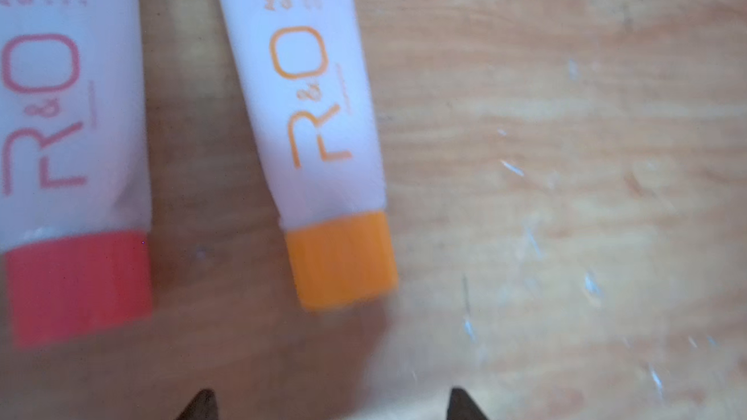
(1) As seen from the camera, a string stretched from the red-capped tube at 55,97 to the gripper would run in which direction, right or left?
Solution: Right.
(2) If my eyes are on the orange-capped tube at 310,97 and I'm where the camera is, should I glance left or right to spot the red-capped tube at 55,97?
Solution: Left.
